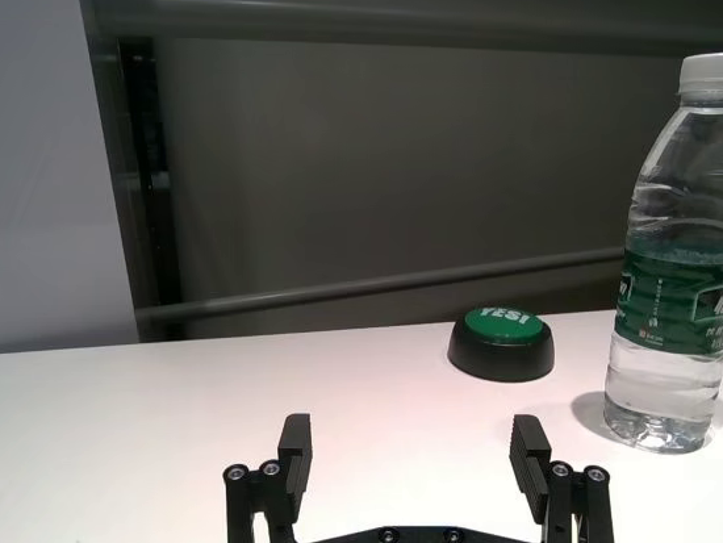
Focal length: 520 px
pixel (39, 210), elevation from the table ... 11.7 centimetres.
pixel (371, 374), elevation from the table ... 0.0 centimetres.
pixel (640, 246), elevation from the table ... 12.5 centimetres.
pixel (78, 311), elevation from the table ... 2.3 centimetres.
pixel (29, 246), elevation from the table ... 8.7 centimetres.
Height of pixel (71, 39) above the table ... 24.8 centimetres.
